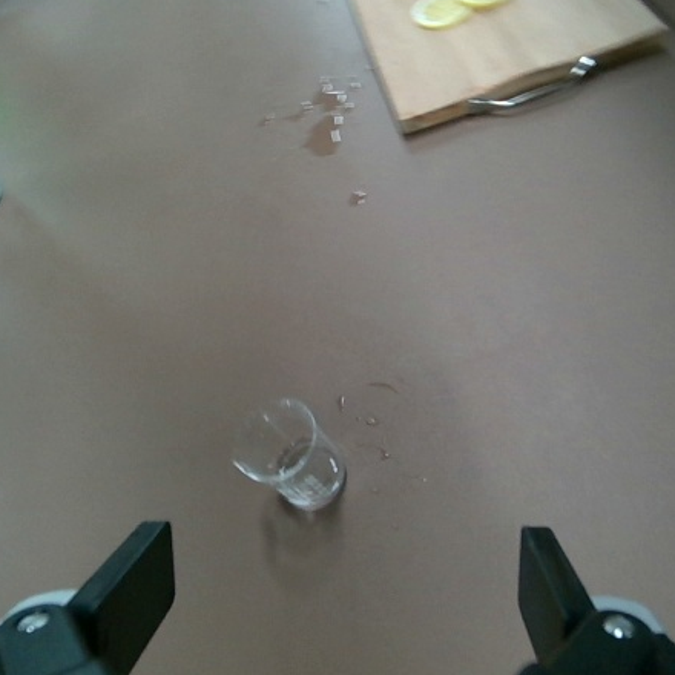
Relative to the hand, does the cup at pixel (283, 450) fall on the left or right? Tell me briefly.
Left, that's it.

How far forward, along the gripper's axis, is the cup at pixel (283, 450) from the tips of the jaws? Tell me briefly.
Approximately 0.214 m.

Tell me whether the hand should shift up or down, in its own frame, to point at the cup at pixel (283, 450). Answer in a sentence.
It's down.

